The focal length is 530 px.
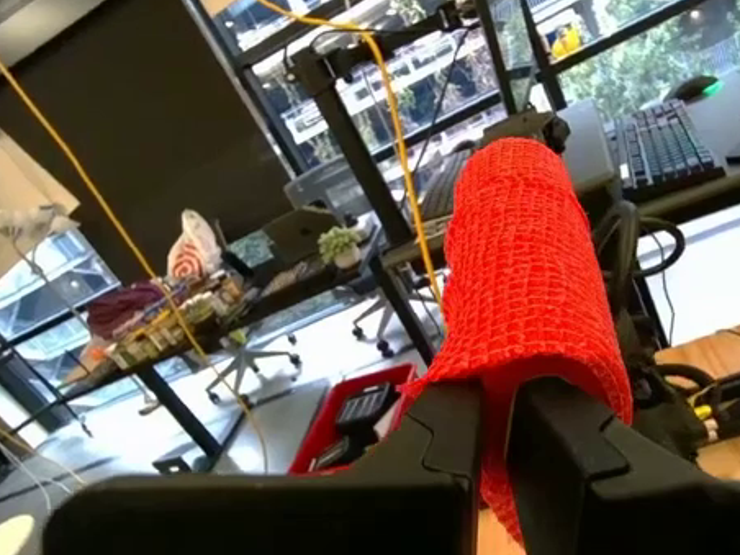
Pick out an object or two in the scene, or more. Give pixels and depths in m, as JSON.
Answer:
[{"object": "red fabric", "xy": [534, 297], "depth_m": 0.096}]

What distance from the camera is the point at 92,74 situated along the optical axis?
3240 millimetres

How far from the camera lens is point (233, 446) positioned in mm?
2916

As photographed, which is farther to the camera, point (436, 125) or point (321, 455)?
point (436, 125)

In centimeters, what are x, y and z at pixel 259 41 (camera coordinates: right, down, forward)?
(-63.4, -137.7, 319.0)

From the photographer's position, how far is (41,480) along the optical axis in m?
3.765

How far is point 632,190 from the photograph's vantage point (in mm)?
839

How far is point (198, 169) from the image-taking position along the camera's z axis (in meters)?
3.363

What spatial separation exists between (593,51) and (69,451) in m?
4.426

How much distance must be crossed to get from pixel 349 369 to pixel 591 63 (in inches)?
89.75

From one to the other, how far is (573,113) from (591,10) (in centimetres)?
216.6

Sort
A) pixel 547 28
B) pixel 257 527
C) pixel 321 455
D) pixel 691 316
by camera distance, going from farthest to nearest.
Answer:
pixel 547 28 > pixel 321 455 > pixel 691 316 > pixel 257 527

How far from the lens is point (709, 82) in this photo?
1134 mm

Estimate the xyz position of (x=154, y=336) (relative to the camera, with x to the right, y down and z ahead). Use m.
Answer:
(-0.844, 0.235, 2.200)

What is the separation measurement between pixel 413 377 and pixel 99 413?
3.222 metres

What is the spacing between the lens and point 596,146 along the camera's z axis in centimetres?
95.7

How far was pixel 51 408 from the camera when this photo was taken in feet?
14.105

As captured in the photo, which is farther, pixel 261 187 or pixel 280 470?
pixel 261 187
